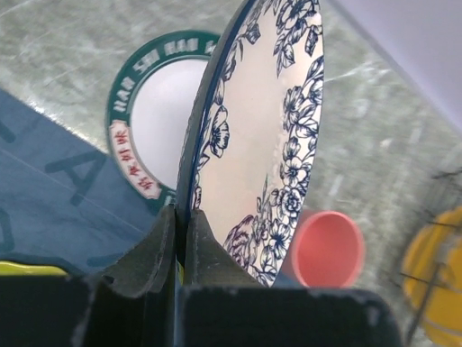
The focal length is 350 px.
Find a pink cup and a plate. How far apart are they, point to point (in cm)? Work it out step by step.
Pink cup: pixel (325, 255), depth ~ 37.3 cm
Plate: pixel (151, 97), depth ~ 36.4 cm
Offset across the image ~ 24.6 cm
Depth offset = 37.3 - 36.4 = 0.9 cm
Total distance = sqrt(offset across the image**2 + depth offset**2) = sqrt(24.6**2 + 0.9**2) = 24.6 cm
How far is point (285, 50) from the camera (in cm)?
22.3
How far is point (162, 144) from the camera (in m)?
0.365
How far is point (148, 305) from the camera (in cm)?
5.1
